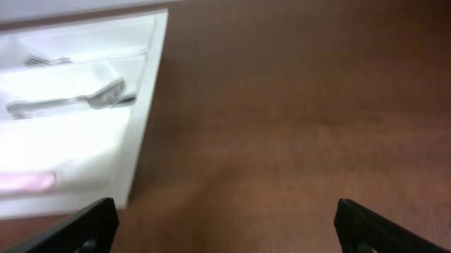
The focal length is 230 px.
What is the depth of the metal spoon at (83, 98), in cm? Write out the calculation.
Physical size ≈ 15.8 cm
Endpoints: (14, 114), (122, 90)
Size in the image = √((122 - 14)² + (114 - 90)²) = 111 px
Depth = focal length · physical size / size in the image = 230 · 15.8 / 111 = 32.7 cm
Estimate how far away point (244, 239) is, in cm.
19.4
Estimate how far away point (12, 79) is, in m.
0.321
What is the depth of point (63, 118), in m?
0.248
